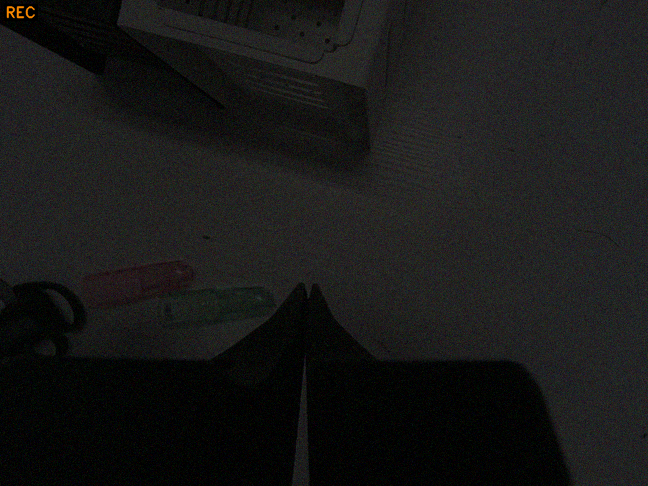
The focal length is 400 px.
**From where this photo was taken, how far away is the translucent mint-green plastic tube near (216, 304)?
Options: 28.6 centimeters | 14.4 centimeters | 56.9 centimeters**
28.6 centimeters

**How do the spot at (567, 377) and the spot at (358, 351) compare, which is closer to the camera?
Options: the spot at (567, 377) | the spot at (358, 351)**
the spot at (358, 351)

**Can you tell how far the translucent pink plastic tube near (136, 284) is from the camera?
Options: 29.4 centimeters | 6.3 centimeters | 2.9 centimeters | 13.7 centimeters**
29.4 centimeters

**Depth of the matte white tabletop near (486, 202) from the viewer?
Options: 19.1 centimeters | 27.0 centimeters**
27.0 centimeters

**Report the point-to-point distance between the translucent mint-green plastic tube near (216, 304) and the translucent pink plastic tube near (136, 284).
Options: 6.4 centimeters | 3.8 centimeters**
6.4 centimeters

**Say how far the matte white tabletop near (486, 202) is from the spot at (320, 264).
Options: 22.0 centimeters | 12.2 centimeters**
12.2 centimeters

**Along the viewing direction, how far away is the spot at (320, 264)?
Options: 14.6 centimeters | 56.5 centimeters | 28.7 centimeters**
28.7 centimeters

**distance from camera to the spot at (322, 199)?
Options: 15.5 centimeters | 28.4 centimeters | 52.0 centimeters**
28.4 centimeters

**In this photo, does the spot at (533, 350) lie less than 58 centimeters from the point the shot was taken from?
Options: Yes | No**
Yes

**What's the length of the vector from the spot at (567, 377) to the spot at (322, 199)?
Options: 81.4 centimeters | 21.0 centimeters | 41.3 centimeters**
21.0 centimeters

